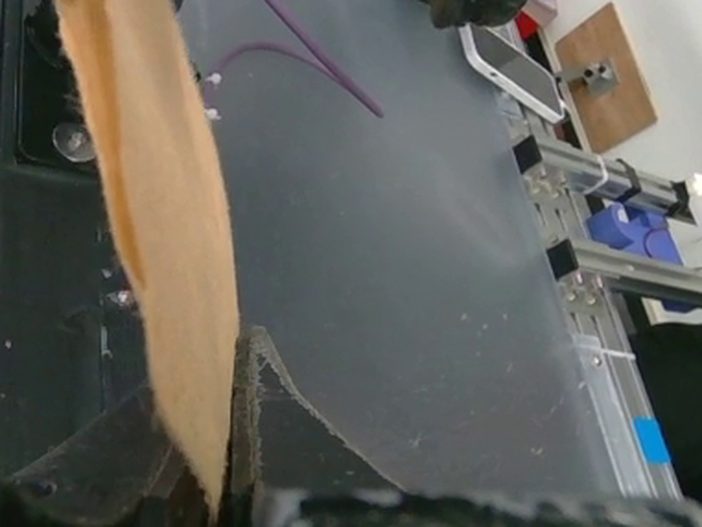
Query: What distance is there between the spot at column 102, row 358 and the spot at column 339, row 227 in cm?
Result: Taking depth into account, the spot at column 102, row 358 and the spot at column 339, row 227 are 23.7 centimeters apart.
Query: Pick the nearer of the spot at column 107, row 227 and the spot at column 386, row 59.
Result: In the comparison between the spot at column 107, row 227 and the spot at column 386, row 59, the closer to the camera is the spot at column 107, row 227.
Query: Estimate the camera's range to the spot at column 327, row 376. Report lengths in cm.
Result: The camera sees the spot at column 327, row 376 at a depth of 54.2 centimeters.
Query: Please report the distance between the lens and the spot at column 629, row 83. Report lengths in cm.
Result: The depth of the spot at column 629, row 83 is 256.3 centimeters.
